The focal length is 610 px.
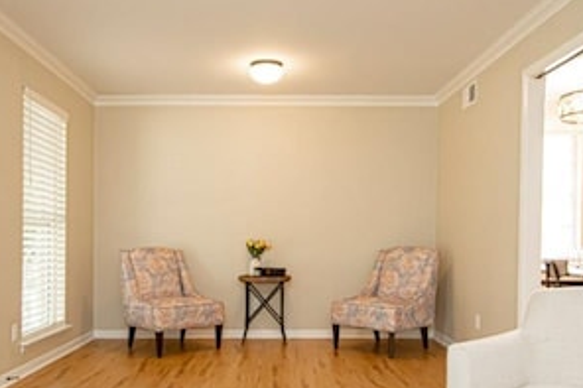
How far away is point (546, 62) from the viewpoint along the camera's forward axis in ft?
12.4

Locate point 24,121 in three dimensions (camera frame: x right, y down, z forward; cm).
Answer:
(-195, -52, 444)

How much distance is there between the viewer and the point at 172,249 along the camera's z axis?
5.94m

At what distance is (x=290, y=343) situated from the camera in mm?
5671

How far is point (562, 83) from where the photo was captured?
19.2ft

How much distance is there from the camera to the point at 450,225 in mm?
5647

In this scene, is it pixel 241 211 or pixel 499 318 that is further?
pixel 241 211

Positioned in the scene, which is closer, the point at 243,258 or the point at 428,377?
the point at 428,377

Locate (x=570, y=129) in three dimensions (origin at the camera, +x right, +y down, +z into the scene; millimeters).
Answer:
(3214, -726, 7171)

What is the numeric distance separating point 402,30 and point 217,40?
129 cm

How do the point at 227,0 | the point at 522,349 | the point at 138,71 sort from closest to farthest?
the point at 522,349, the point at 227,0, the point at 138,71

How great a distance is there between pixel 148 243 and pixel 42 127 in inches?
67.4

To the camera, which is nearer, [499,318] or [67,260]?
[499,318]

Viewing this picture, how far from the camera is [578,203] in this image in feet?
23.2

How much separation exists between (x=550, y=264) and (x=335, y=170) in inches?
88.0

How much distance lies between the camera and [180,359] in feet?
16.1

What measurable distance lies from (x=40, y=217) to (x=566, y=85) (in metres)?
4.87

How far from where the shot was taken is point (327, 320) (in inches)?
237

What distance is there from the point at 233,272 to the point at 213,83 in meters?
1.85

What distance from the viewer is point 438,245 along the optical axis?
5970mm

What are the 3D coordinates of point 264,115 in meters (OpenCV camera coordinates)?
(-0.27, -0.77, 6.16)

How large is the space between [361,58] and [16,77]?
2.54 meters

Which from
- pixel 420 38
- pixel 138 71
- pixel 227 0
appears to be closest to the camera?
pixel 227 0
